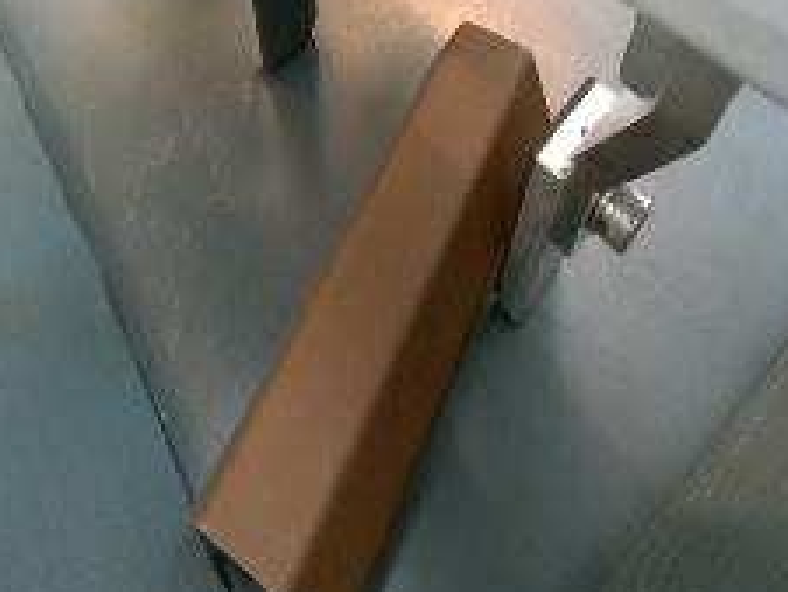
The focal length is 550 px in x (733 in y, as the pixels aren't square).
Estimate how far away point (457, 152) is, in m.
0.124
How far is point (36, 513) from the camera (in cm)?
9.0
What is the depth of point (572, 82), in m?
0.158
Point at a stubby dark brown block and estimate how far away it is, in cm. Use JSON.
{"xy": [306, 495], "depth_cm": 9.1}
